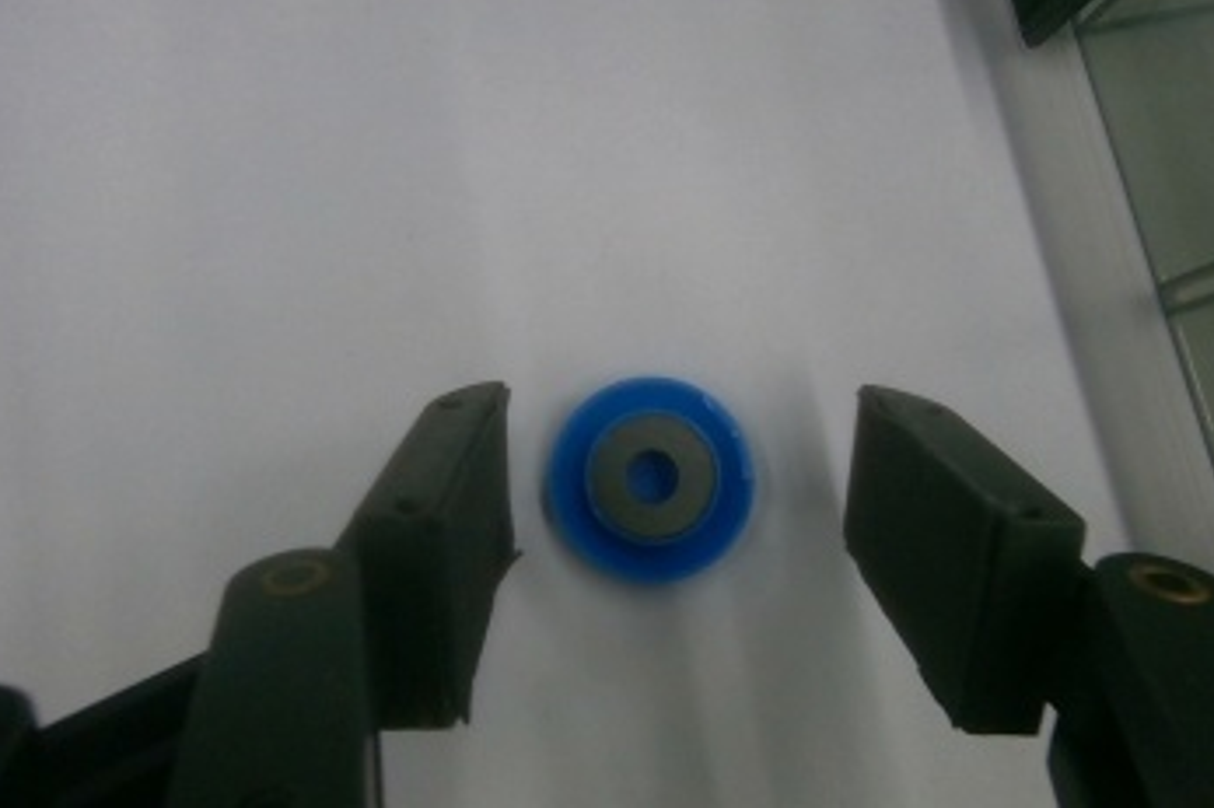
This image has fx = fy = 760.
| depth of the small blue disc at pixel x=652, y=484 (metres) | 0.109 |
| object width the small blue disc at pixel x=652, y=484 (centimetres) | 2.9 |
